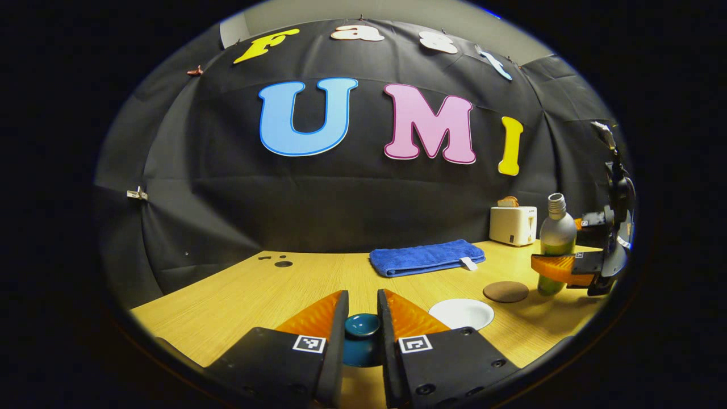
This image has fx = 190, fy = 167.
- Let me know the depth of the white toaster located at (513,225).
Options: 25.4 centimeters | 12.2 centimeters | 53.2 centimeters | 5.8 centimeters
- 53.2 centimeters
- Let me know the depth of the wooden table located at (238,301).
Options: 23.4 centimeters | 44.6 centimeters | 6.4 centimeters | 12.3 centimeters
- 23.4 centimeters
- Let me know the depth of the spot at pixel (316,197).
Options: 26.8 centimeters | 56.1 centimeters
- 56.1 centimeters
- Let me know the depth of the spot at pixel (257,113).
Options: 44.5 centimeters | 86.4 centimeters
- 44.5 centimeters
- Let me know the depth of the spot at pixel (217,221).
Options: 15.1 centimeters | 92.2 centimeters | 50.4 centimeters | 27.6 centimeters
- 50.4 centimeters
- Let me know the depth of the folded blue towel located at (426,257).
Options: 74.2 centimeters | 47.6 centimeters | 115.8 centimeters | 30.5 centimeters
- 47.6 centimeters
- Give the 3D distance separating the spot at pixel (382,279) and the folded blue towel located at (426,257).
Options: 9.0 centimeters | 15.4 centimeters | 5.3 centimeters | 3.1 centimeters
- 15.4 centimeters
